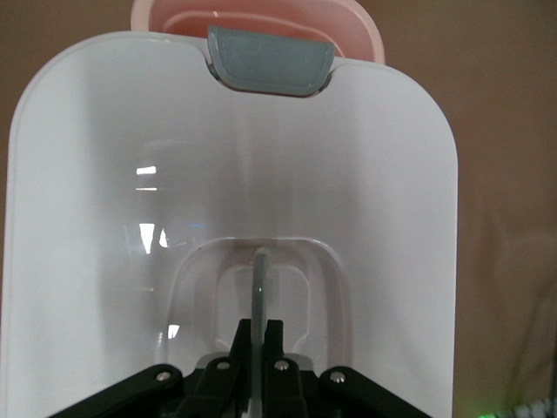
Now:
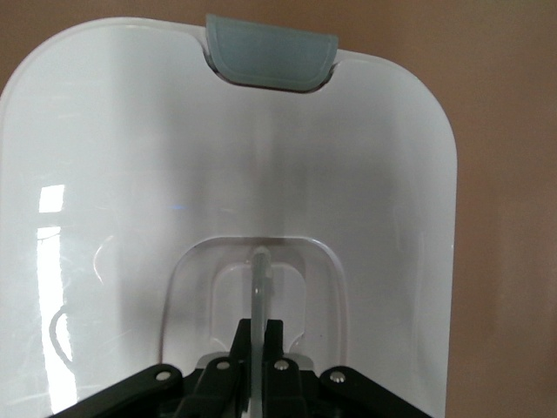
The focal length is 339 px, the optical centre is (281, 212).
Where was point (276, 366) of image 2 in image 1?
on the gripper
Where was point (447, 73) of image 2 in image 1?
[391, 31]
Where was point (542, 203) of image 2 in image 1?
[466, 129]
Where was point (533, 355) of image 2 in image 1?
[466, 242]
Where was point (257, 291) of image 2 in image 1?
moved
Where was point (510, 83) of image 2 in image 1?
[436, 40]
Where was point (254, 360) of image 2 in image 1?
on the gripper
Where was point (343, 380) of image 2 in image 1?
on the gripper
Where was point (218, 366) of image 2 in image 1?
on the gripper
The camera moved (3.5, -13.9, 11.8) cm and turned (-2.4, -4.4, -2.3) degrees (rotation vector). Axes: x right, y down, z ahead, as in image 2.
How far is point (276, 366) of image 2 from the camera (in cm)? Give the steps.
Same point in image 1: it moves with the camera, so can't triangulate
Estimated depth ≈ 11.7 cm
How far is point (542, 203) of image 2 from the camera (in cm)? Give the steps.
Same point in image 1: (466, 129)
Lens distortion: small
With the camera's turn undone = (466, 129) rotated by (2.4, 4.4, 2.3) degrees = (507, 118)
Shift in y = 118 - 203 = -85 px
Pixels from centre = 118 - 212 = -94 px
Depth = (focal length · move down - pixels from centre · move ahead) / shift = (339 · (-13.9) - (-94) · 11.8) / (-85) = (-4712.1 - (-1109.2)) / (-85) = -3602.9 / (-85) = 42.4 cm
